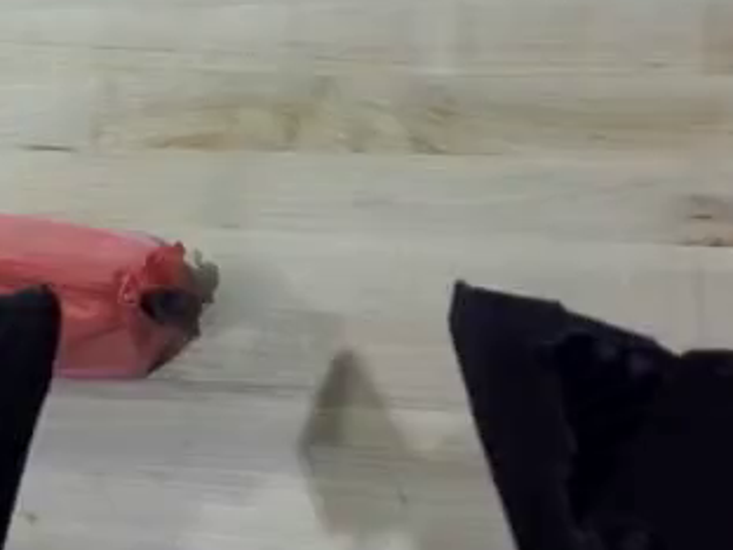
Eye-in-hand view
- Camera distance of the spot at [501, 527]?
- roughly 43.8 centimeters
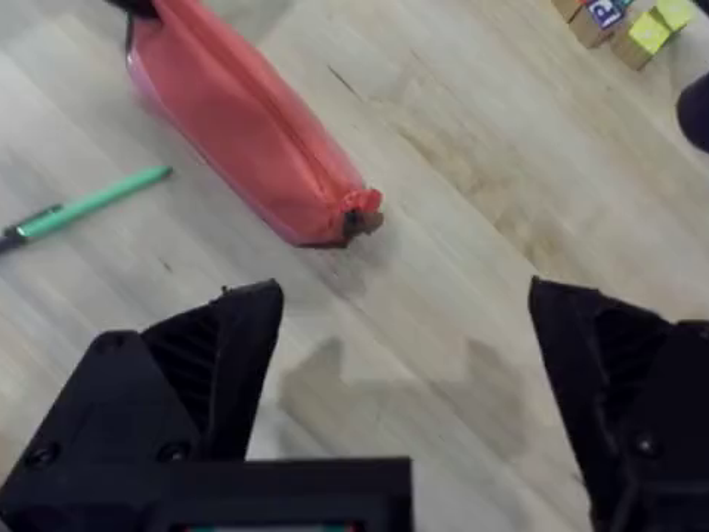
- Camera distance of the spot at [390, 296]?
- roughly 44.1 centimeters
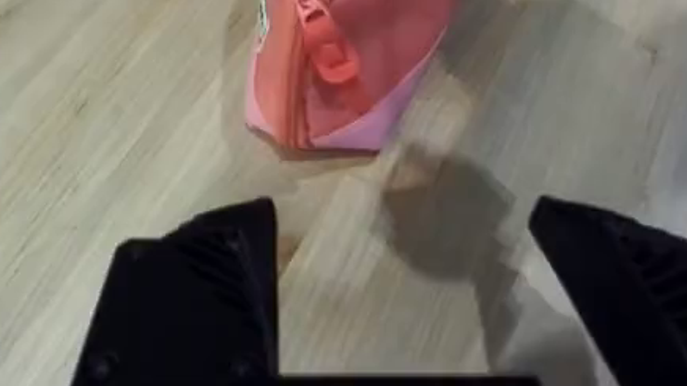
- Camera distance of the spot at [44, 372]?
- roughly 24.8 centimeters
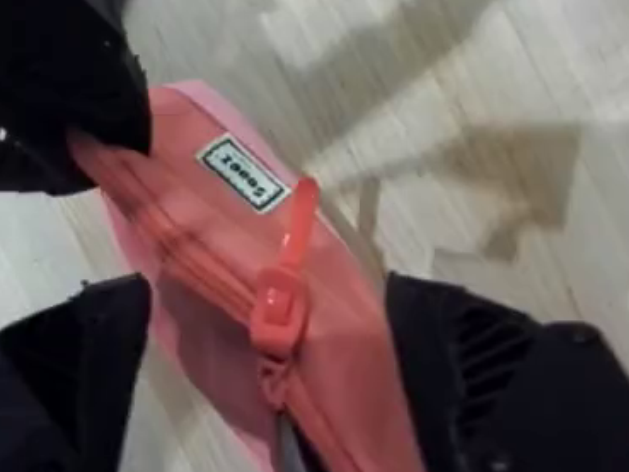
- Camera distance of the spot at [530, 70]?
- roughly 25.7 centimeters
